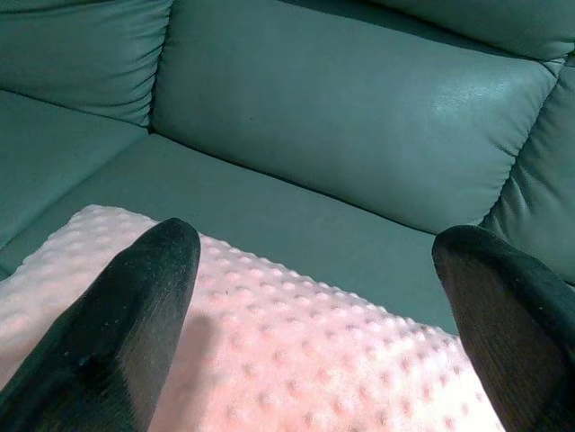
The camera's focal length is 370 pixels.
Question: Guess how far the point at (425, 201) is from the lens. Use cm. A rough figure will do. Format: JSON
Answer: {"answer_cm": 52}

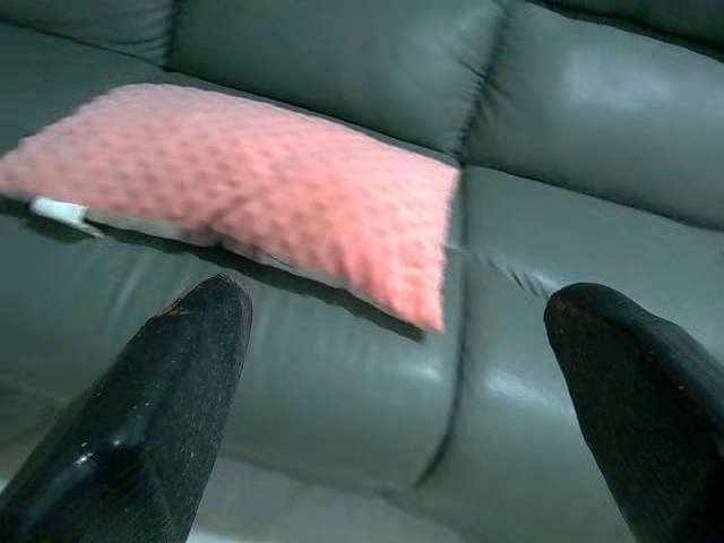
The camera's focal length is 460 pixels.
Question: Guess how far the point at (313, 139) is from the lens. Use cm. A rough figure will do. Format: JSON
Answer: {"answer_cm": 46}

